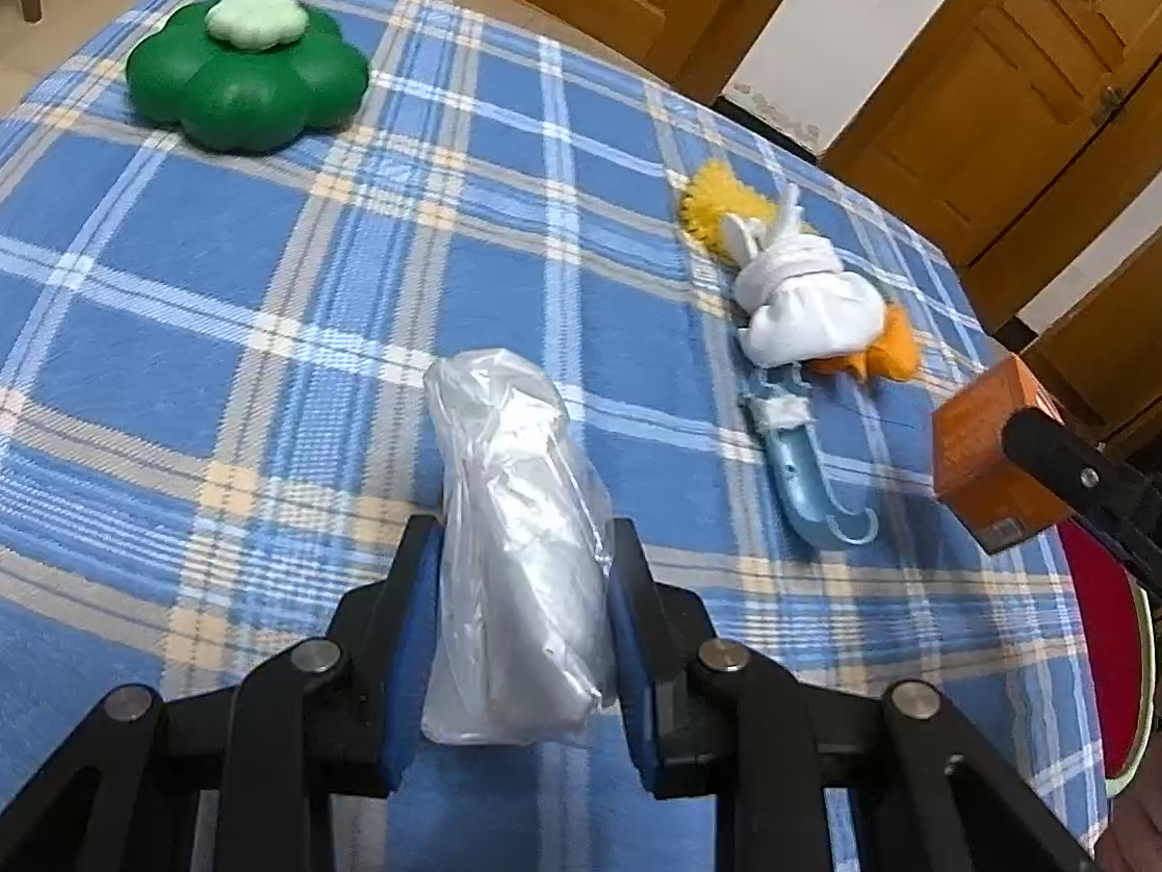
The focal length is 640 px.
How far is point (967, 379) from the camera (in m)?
0.324
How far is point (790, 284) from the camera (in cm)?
22.8
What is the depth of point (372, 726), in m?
0.067
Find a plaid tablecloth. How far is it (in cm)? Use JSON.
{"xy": [122, 329], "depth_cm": 14.8}
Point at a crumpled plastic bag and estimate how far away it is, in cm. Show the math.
Pixel: (512, 537)
Edges: (444, 546), (604, 546)
Apparent span = 604 − 444 = 160 px
True span ≈ 2.7 cm
Depth = focal length × true span / apparent span = 640 × 2.7 / 160 = 10.8 cm
